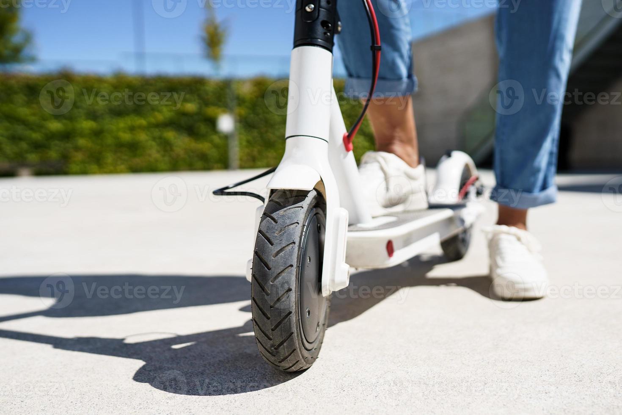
Question: Quick question, how long is the black rubber tire seen at x=287, y=280? Roughly is fine.
Answer: 22 centimetres.

Question: How far should the jaws open to grab the white sneaker seen at x=516, y=264? Roughly is fine.
Answer: 9 centimetres.

Question: The black rubber tire seen at x=287, y=280 or the white sneaker seen at x=516, y=264, which one's closer?
Answer: The black rubber tire.

Question: Distance between the white sneaker seen at x=516, y=264 and the black rubber tire seen at x=287, y=280 please
Roughly is fine.
Answer: 52 centimetres.

